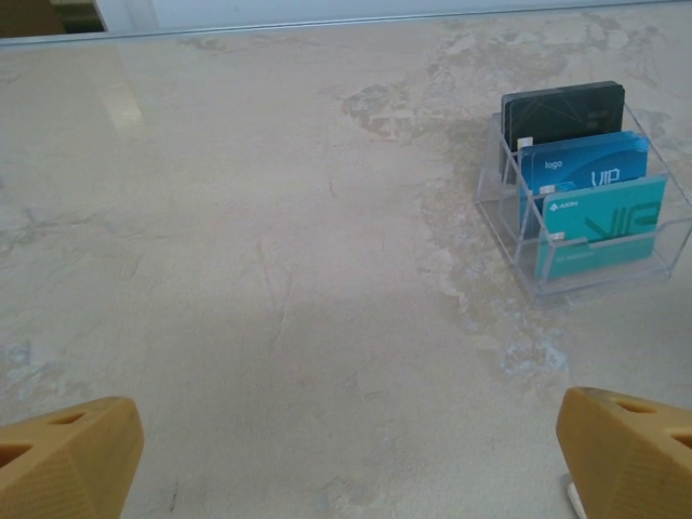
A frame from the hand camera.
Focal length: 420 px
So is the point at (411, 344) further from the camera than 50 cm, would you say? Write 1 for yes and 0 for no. 0
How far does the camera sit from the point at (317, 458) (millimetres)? Somewhere near 220 mm.
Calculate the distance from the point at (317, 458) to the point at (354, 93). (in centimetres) About 31.7 cm.
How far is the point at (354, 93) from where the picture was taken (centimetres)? It's 39.9 cm away.
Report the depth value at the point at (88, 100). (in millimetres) Close to 389 mm.
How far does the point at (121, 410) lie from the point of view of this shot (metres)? 0.088 m or so.
